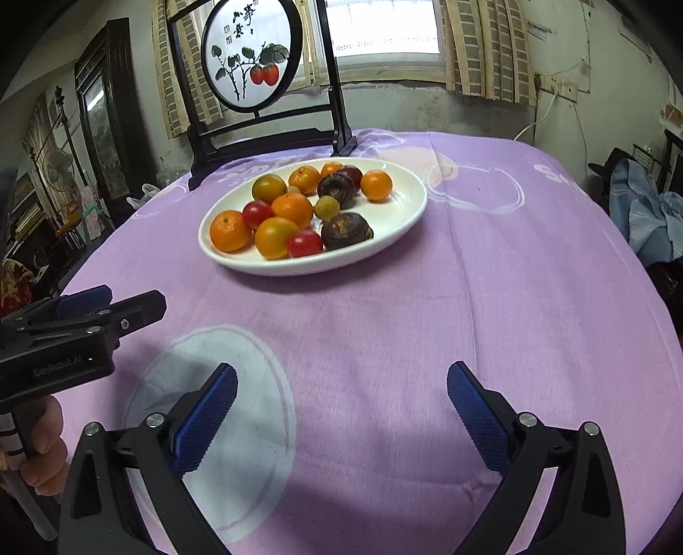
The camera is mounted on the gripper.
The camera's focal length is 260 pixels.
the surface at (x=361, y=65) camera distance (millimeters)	762
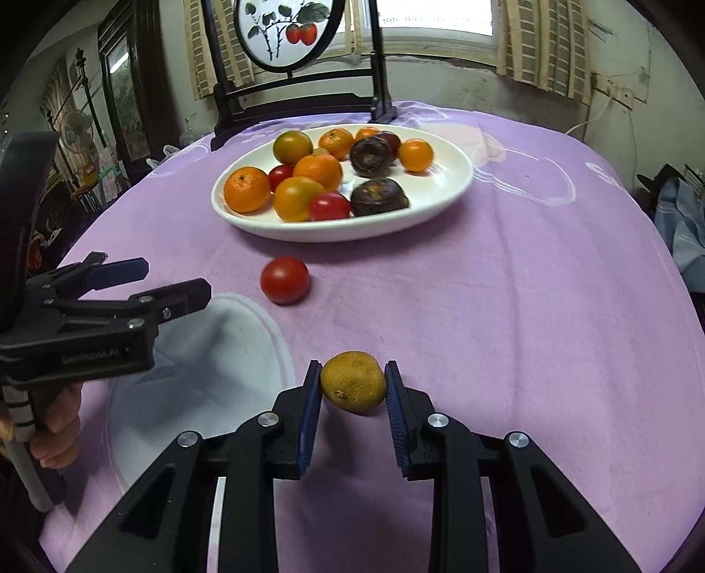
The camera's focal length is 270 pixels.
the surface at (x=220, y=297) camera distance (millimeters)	181
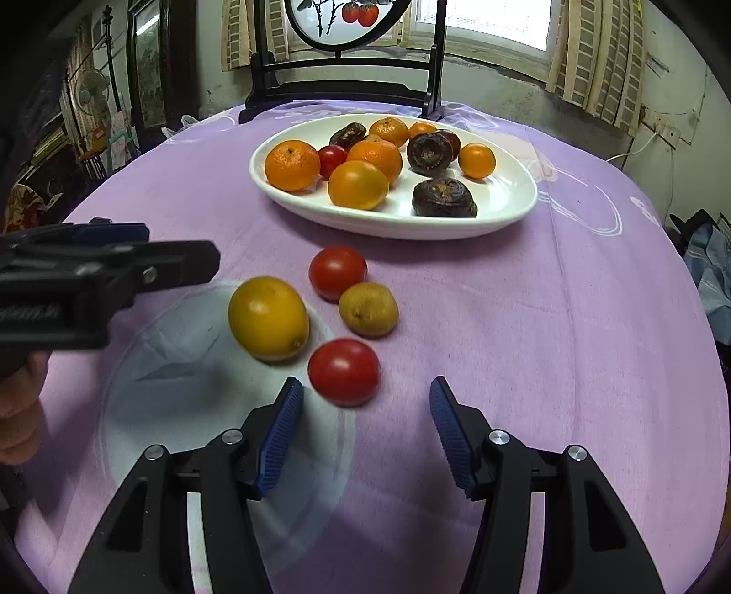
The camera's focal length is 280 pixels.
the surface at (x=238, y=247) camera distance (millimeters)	182
